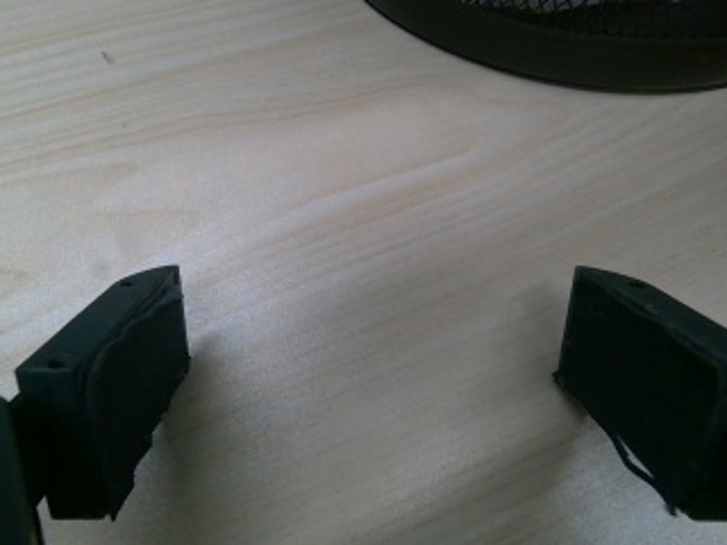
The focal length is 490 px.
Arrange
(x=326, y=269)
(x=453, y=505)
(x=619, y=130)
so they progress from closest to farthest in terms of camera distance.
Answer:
(x=453, y=505) → (x=326, y=269) → (x=619, y=130)

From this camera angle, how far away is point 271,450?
97 mm

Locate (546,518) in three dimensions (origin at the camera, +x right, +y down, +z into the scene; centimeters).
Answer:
(3.5, 4.7, 9.5)

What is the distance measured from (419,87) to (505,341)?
0.261 ft

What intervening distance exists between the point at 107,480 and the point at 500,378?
0.254ft

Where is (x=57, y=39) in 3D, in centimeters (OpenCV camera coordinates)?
(-9.7, -7.4, 15.0)

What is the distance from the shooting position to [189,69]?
14.6 centimetres

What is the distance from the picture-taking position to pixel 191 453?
9.6cm

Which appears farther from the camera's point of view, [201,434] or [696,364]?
[201,434]

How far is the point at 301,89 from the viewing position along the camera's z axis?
14.4cm

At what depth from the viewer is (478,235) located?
12.3cm

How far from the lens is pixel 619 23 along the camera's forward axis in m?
0.130

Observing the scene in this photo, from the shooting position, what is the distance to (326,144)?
134 millimetres

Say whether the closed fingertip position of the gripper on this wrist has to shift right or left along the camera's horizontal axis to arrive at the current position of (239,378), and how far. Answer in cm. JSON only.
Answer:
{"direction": "left", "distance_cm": 2.9}

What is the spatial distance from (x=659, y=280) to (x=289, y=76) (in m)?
0.113

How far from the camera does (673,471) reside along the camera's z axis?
0.072 meters

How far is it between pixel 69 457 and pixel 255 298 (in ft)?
0.188

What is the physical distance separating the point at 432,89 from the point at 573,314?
84 millimetres

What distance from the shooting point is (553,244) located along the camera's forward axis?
0.123 meters

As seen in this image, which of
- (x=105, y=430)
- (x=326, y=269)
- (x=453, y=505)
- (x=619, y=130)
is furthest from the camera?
(x=619, y=130)

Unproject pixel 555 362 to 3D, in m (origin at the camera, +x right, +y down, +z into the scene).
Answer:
(0.042, 0.020, 0.110)

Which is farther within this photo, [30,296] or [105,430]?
[30,296]

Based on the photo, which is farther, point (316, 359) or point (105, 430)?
point (316, 359)

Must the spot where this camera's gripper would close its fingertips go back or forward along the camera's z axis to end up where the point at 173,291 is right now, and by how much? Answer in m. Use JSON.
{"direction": "back", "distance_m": 0.031}

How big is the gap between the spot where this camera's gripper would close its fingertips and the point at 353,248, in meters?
0.015

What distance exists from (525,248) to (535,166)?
1.02 inches

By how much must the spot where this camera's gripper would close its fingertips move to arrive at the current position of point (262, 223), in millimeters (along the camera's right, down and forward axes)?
(-28, -20, 8)
